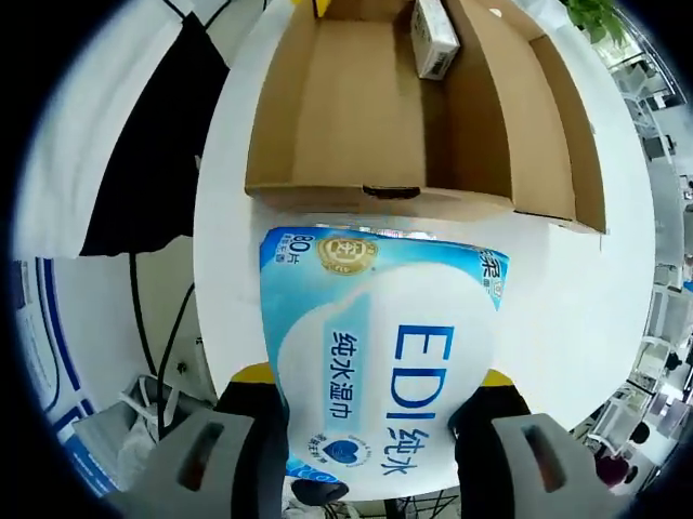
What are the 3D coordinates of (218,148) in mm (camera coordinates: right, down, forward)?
(-155, -123, 182)

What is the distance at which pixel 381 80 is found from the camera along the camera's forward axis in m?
0.182

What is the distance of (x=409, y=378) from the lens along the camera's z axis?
64 millimetres

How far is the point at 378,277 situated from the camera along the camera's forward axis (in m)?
0.066

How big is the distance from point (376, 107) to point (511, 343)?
30.2 centimetres

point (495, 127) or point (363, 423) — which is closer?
point (363, 423)

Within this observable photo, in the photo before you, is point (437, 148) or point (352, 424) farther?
point (437, 148)

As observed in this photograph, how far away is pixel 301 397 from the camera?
0.066 m

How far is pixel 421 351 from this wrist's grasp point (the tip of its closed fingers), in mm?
70

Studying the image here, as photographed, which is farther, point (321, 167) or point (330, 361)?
point (321, 167)

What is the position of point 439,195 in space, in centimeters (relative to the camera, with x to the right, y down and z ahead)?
(3.8, -3.6, 10.8)

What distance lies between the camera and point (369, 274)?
0.066 m

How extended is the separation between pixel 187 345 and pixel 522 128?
1.466 meters

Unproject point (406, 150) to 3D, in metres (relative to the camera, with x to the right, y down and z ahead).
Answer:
(0.039, -0.106, 0.191)

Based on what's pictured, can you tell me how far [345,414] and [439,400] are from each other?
1.26 inches

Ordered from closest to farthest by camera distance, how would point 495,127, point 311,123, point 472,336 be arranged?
point 472,336 → point 495,127 → point 311,123

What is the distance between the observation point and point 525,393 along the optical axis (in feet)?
0.774

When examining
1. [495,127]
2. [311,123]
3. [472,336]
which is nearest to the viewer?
[472,336]

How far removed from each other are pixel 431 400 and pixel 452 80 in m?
0.257

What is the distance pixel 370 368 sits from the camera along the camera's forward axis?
64 millimetres

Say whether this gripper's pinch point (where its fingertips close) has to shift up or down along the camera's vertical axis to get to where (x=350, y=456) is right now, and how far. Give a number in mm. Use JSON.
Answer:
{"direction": "down", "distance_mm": 22}

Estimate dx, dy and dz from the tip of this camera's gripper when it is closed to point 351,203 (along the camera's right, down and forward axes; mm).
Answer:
(-20, -96, 19)

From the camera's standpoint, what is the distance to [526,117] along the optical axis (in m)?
0.118

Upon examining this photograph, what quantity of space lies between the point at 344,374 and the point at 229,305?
185 mm

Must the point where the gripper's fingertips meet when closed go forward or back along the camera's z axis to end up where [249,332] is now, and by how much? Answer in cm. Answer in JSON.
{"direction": "forward", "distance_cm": 7.3}

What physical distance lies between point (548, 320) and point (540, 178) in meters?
0.207

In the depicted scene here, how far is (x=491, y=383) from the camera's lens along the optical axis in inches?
2.95
